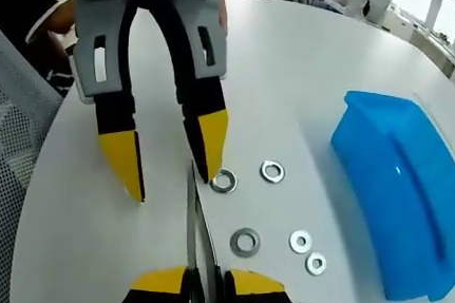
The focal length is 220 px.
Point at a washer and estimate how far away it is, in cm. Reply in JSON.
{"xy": [242, 233], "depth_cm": 13.7}
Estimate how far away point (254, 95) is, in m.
0.215
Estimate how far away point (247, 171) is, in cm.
16.4
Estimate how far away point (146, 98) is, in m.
0.208
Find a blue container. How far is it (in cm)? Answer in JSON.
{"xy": [399, 165], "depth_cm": 10.5}
